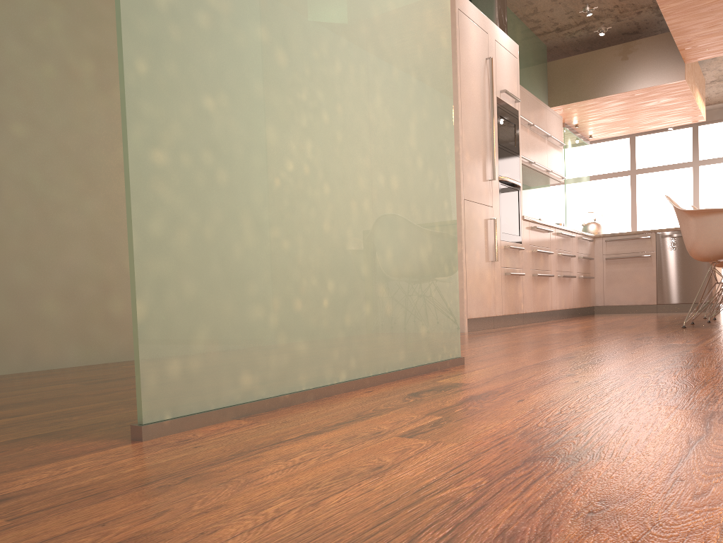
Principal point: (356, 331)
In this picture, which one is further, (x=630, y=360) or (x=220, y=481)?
(x=630, y=360)

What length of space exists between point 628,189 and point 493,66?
26.3 feet

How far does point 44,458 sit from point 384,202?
112 cm

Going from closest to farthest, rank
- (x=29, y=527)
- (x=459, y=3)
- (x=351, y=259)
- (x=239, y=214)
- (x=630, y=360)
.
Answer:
(x=29, y=527) < (x=239, y=214) < (x=351, y=259) < (x=630, y=360) < (x=459, y=3)

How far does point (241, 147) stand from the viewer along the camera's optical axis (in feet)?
4.28

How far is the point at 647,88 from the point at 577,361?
258 inches

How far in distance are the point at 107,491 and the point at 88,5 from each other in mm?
2674

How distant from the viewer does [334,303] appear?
1569 mm

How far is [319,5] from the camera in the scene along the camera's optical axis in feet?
5.01

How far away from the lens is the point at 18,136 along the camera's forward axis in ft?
8.14

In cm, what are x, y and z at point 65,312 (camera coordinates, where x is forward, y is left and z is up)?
(264, 123, 8)

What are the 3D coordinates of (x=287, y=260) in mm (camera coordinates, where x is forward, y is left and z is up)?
(1424, 158, 163)

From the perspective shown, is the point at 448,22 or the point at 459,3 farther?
the point at 459,3

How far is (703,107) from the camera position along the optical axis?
8.63 m

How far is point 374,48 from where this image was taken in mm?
1729

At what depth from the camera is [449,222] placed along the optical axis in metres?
2.11

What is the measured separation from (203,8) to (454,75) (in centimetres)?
327

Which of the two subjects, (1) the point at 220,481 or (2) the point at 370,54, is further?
(2) the point at 370,54

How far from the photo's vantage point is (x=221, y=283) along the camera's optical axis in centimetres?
126

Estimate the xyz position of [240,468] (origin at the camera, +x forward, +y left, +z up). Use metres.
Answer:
(0.89, 0.17, -0.19)

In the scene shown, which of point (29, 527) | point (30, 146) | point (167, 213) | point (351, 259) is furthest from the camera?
point (30, 146)

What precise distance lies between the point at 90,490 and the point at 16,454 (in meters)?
0.31

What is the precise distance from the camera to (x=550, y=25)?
734 centimetres
